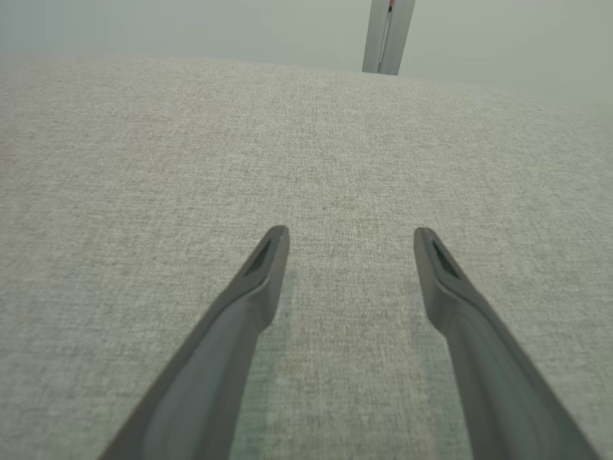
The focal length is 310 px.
I'd like to know which is nearer the camera: the spot at <382, 155> or the spot at <174, 98>. Reply in plain English.
The spot at <382, 155> is nearer.

By how much does the camera's distance to the spot at <451, 37> exceed its distance to the spot at <605, 377>? (in centimetres) Reply in plain English.
44.9 centimetres farther.

How far does the spot at <16, 255> lie from the point of view of this shot? (in centimetres) Reply in plain English.
The spot at <16, 255> sits about 12.4 centimetres away.

Is the spot at <532, 39> at less than 30 centimetres from the camera? (Y/N)
N

